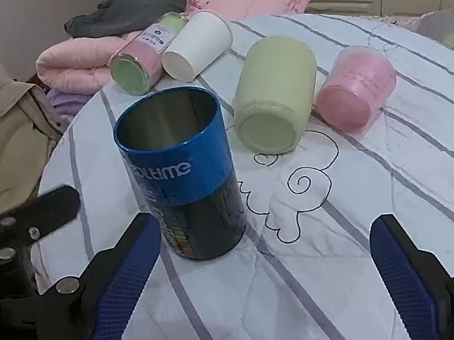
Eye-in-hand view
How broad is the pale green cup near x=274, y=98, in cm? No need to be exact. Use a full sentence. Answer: To grasp the pale green cup near x=274, y=98, the gripper must open about 7 cm.
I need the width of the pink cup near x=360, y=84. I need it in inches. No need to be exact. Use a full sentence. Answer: The real-world width of the pink cup near x=360, y=84 is close to 2 in.
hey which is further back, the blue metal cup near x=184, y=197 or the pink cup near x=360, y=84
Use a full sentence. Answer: Between the pink cup near x=360, y=84 and the blue metal cup near x=184, y=197, the one that lies farther from the camera is the pink cup.
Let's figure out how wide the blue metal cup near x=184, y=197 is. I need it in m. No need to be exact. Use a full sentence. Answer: Width-wise, the blue metal cup near x=184, y=197 comes in at 0.06 m.
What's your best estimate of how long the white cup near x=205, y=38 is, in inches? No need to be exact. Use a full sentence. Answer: The longest side of the white cup near x=205, y=38 is approximately 4 in.
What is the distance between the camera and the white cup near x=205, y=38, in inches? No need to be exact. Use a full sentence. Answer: From where the picture was taken, the white cup near x=205, y=38 is about 16 in away.
